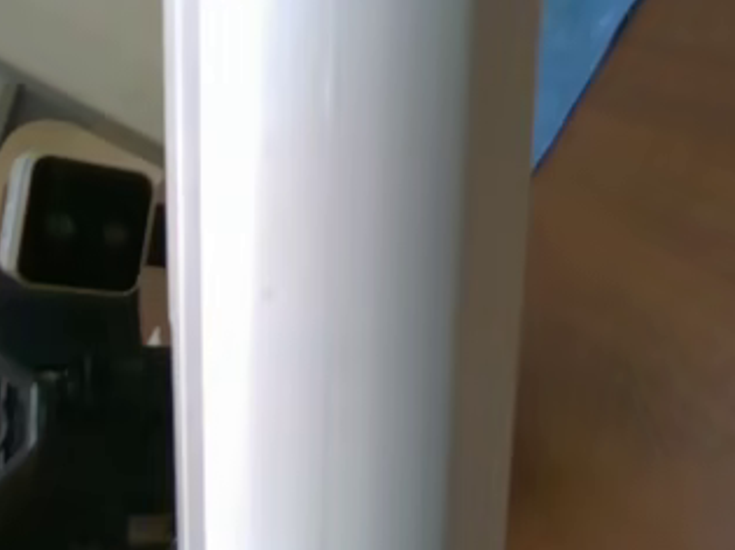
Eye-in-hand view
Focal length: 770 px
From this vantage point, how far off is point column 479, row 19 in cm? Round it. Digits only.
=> 6
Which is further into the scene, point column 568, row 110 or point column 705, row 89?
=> point column 568, row 110
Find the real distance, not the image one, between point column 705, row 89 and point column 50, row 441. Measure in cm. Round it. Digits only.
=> 34
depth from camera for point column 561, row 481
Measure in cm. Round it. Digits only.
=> 36
